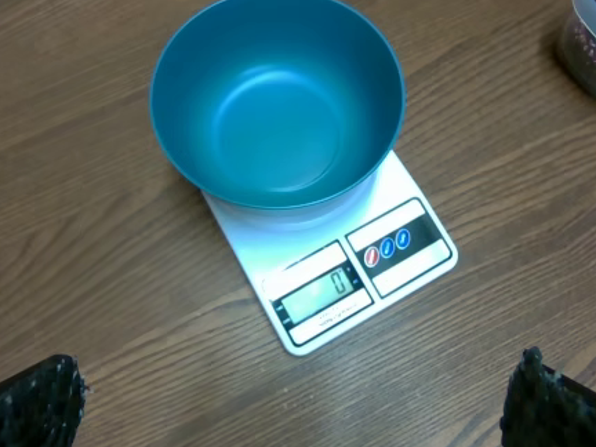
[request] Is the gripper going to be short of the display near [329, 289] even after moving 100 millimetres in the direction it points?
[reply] yes
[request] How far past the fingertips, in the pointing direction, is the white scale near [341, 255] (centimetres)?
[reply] 22.5 centimetres
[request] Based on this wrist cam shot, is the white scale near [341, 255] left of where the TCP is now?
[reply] no
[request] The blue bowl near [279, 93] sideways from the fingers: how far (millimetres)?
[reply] left: 18 millimetres
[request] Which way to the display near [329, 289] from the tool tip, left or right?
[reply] right
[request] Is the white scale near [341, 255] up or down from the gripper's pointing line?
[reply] down
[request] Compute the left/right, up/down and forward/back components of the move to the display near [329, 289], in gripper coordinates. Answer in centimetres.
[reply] right: 2.1 centimetres; down: 12.0 centimetres; forward: 20.9 centimetres
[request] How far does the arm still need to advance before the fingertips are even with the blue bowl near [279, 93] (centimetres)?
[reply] 29.9 centimetres
